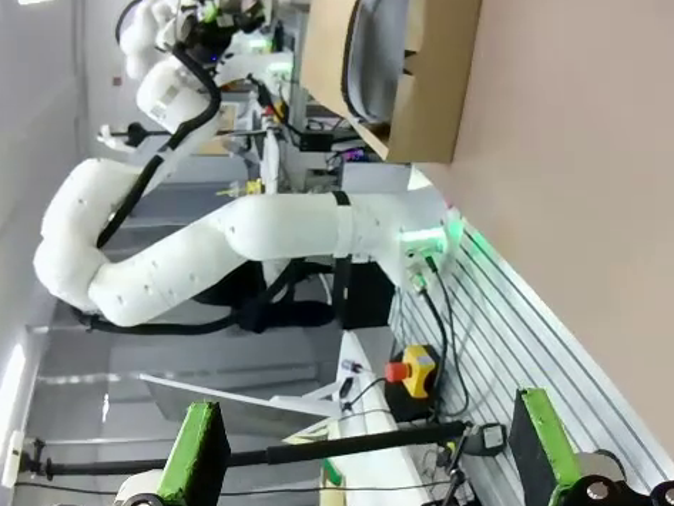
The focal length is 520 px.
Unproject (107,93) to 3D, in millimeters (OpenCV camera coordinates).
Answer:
(-2539, -1795, 5213)

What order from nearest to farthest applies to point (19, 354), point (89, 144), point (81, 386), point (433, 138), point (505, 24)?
point (505, 24) → point (433, 138) → point (19, 354) → point (81, 386) → point (89, 144)

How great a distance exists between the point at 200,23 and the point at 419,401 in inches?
32.13

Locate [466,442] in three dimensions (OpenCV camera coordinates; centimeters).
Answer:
(21.2, 30.7, 78.8)

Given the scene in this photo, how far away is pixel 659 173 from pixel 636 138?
35 millimetres

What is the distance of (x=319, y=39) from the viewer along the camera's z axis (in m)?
0.807

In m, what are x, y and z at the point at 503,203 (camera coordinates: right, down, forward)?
(0.173, -0.053, 0.520)

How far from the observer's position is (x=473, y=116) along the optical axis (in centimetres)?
56.4

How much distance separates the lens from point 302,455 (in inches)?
24.29

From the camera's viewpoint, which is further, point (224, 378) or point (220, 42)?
point (224, 378)

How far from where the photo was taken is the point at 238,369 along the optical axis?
3999 mm

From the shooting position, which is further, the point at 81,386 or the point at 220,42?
the point at 81,386

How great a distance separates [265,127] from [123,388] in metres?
2.344

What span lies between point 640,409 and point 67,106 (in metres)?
5.323

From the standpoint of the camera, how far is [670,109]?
30.0cm

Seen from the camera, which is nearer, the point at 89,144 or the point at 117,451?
the point at 117,451

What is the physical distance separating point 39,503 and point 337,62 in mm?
3194

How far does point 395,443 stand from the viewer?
63.9cm

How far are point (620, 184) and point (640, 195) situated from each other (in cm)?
2.2

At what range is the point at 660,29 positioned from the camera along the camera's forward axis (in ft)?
0.971

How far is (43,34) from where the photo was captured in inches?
144.88

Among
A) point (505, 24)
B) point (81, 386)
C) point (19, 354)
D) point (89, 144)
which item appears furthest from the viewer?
point (89, 144)

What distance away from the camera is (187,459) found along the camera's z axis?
114mm
